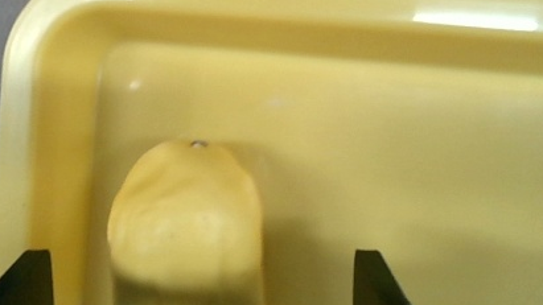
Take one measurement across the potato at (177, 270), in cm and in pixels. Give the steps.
Real size ≈ 5.0 cm
Edge pixels: (111, 273), (261, 267)
Apparent size = √((261 − 111)² + (273 − 267)²) = 150 px
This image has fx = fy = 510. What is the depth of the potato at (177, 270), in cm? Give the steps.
Depth = focal length × real size ÷ apparent size = 510 × 5.0 ÷ 150 = 17.0 cm
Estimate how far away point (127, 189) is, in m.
0.176
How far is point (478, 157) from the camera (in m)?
0.188
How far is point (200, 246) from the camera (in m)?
0.165
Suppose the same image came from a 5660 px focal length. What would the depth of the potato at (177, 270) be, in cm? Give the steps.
Depth = focal length × real size ÷ apparent size = 5660 × 5.0 ÷ 150 = 188.7 cm
